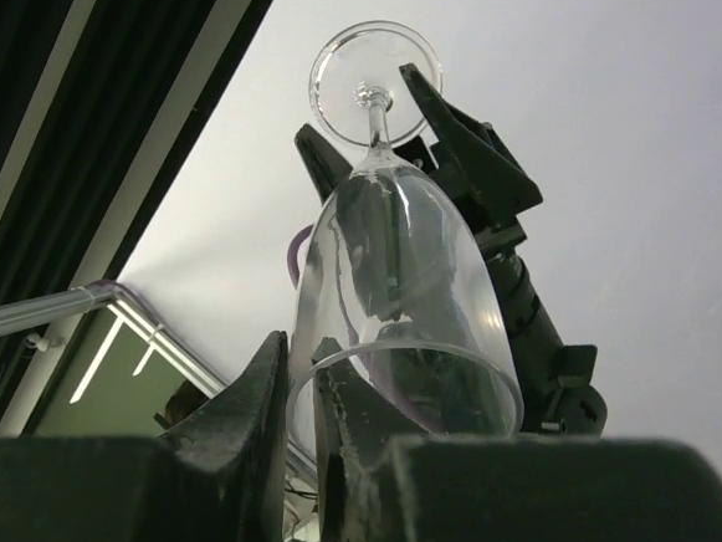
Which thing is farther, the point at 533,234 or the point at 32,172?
the point at 32,172

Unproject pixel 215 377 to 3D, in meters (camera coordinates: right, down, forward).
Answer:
(-0.243, 0.177, 0.872)

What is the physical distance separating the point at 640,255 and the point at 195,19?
2.207 metres

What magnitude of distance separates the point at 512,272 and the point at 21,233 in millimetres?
2483

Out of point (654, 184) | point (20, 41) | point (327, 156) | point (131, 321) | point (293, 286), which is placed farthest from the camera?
point (20, 41)

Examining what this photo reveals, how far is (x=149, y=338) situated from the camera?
87.6 centimetres

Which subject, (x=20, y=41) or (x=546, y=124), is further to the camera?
(x=20, y=41)

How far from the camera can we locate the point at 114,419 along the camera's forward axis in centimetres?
304.0

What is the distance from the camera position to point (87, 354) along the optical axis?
3.049 m

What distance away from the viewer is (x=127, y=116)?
2359 millimetres

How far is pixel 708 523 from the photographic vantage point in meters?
0.033

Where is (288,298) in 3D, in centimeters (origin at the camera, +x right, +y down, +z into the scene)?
(-11.3, 4.3, 82.7)

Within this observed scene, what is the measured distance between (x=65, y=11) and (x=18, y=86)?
317 millimetres

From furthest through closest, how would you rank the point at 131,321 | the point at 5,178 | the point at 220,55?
1. the point at 220,55
2. the point at 5,178
3. the point at 131,321

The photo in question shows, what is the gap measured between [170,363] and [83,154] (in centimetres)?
177.9

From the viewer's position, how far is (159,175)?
2690 mm

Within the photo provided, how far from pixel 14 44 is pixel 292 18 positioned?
57.69 inches

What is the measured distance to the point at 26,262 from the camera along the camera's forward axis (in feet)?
7.859

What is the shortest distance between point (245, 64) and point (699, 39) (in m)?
0.571

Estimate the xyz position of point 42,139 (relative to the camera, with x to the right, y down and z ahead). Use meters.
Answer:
(-1.277, -0.528, 2.029)

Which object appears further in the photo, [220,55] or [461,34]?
[220,55]

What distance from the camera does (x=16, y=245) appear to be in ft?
7.292

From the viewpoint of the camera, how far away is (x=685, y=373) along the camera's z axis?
699 millimetres
